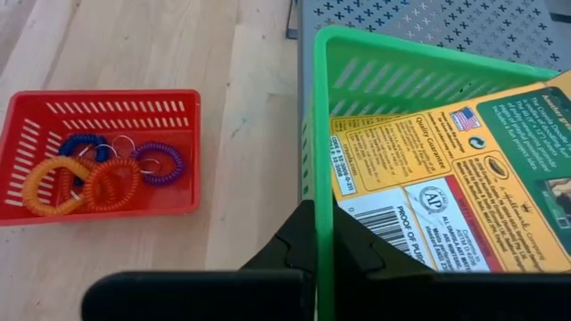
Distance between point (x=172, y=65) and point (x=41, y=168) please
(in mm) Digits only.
169

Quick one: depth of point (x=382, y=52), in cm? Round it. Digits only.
13

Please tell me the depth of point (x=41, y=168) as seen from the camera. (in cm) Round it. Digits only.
24

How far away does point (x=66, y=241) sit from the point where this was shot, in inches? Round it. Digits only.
10

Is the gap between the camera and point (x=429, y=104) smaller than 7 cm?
nope

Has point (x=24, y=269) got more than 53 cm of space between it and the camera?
nope

